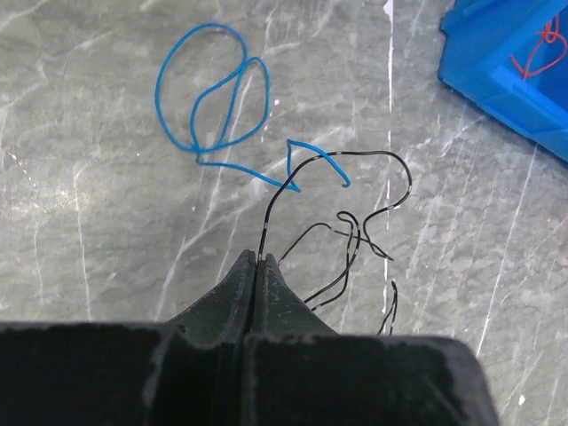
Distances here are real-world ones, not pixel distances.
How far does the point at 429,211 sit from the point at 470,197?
0.051m

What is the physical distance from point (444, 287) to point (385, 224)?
84mm

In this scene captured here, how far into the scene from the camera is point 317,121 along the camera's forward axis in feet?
0.933

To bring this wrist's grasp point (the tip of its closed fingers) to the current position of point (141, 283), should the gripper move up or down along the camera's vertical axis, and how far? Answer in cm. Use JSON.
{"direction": "down", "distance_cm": 2.4}

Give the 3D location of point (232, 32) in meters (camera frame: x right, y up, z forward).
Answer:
(-0.035, 0.122, 0.257)

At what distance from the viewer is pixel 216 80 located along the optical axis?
252 millimetres

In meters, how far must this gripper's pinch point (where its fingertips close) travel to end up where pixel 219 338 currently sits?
0.079

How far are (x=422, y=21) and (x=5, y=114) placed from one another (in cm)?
31.9

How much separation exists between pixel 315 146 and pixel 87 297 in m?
0.180

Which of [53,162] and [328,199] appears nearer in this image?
[53,162]

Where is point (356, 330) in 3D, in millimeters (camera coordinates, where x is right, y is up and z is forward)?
(56, -91, 296)

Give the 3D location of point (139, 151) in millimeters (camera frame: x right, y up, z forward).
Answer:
(-88, 38, 231)

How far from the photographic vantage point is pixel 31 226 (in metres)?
0.206

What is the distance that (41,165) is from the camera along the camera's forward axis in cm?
20.9

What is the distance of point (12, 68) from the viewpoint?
0.669ft

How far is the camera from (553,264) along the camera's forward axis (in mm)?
402

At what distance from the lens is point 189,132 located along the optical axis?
9.62 inches

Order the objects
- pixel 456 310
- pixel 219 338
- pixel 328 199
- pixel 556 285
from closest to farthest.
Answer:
pixel 219 338, pixel 328 199, pixel 456 310, pixel 556 285

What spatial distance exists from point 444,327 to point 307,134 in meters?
0.206

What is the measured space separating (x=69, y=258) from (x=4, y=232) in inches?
1.37

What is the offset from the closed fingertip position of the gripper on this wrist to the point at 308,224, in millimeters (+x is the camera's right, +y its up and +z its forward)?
(27, 10, 130)

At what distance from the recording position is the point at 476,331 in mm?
351

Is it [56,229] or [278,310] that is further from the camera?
[56,229]

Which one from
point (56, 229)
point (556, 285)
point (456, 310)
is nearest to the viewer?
point (56, 229)

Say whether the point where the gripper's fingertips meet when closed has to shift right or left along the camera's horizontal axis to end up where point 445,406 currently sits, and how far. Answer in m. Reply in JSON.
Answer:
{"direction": "right", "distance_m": 0.022}

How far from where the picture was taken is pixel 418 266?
323 mm

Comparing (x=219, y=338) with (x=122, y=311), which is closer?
(x=219, y=338)
